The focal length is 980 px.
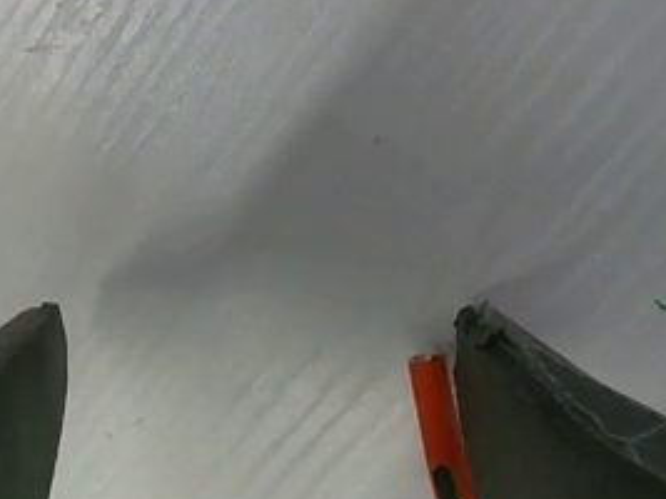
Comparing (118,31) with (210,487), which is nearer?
(118,31)

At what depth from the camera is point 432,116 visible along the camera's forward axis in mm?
143

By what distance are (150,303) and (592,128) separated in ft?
0.243

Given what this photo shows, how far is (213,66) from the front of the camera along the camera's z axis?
144mm

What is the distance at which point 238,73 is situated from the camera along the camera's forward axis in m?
0.144

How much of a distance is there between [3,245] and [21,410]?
48 mm

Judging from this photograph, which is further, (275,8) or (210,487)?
(210,487)

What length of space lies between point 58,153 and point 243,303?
38 millimetres

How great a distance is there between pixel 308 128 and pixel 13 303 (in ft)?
0.196

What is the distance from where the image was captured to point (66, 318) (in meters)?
0.163

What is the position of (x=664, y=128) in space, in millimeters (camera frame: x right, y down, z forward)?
(46, -17, 139)

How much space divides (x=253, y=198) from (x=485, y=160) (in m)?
0.036

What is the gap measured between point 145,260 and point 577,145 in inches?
2.72

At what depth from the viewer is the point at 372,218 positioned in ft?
0.490

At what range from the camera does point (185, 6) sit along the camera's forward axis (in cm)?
14.2

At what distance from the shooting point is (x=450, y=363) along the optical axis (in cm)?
15.6

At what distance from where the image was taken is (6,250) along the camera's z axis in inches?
6.29

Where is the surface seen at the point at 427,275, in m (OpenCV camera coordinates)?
(0.014, 0.004, 0.151)

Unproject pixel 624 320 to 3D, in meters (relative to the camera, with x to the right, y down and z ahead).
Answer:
(0.044, 0.011, 0.150)

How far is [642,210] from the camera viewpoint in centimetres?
14.4
